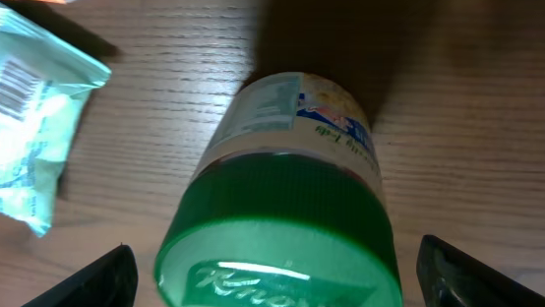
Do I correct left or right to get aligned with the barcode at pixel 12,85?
left
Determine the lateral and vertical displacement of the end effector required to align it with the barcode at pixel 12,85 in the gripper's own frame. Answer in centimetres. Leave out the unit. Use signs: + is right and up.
-10, 4
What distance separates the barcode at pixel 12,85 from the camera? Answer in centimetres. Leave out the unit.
13
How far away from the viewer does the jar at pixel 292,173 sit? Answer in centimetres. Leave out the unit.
8
